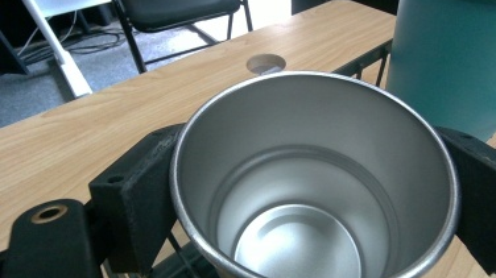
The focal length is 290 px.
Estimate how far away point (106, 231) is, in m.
0.06
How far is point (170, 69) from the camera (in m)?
0.35
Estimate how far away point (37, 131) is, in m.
0.28
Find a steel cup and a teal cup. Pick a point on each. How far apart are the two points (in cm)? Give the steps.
Steel cup: pixel (310, 190), depth ≈ 12.4 cm
Teal cup: pixel (475, 46), depth ≈ 11.4 cm
Offset in the image plane ≈ 8.8 cm
Depth offset = 12.4 - 11.4 = 1.0 cm
Distance = √(offset in the image plane² + depth offset²) = √(8.8² + 1.0²) = 8.9 cm
